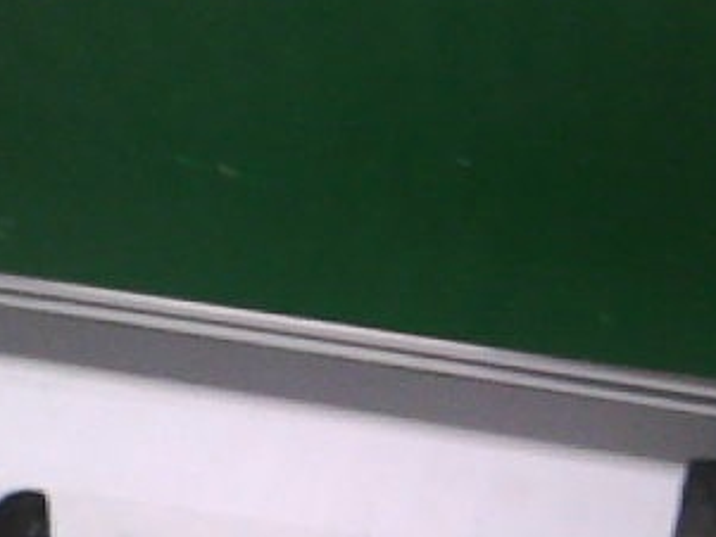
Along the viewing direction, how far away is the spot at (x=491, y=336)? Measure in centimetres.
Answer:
29.0
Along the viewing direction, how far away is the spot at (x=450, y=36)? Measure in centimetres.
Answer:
32.6
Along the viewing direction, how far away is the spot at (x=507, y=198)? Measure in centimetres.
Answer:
30.5
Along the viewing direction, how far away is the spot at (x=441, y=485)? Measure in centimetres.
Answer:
34.8
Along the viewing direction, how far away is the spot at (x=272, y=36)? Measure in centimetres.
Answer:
33.1
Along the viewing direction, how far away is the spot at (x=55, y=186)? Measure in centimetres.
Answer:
31.7
